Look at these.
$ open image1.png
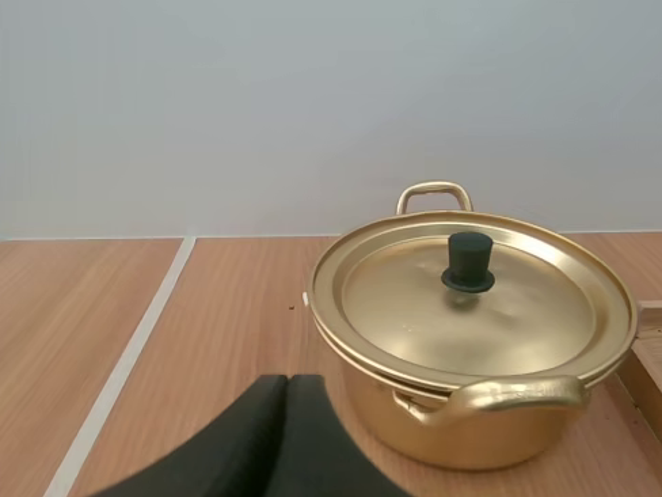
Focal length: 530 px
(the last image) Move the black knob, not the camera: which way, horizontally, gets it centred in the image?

left

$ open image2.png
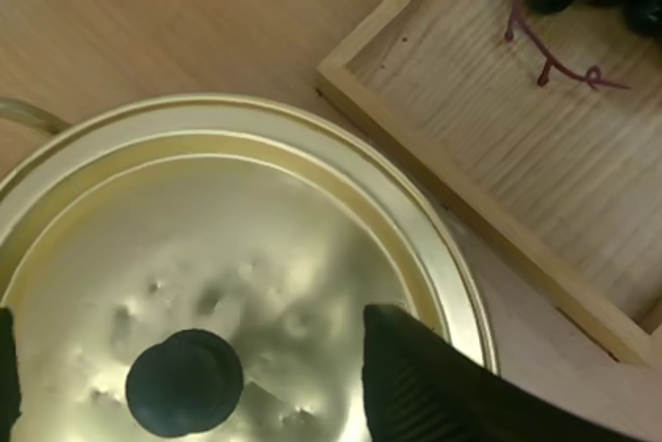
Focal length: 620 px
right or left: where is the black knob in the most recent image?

left

